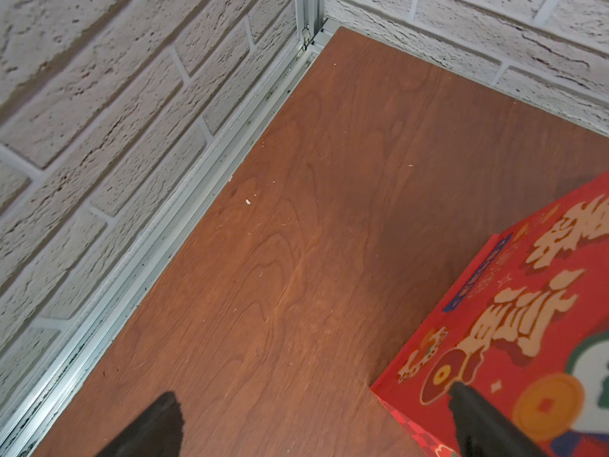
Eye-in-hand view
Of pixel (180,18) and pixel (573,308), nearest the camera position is pixel (573,308).
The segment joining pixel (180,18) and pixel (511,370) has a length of 37 cm.
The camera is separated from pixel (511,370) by 13 cm.
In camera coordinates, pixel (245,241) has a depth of 34 cm.
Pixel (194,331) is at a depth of 31 cm.
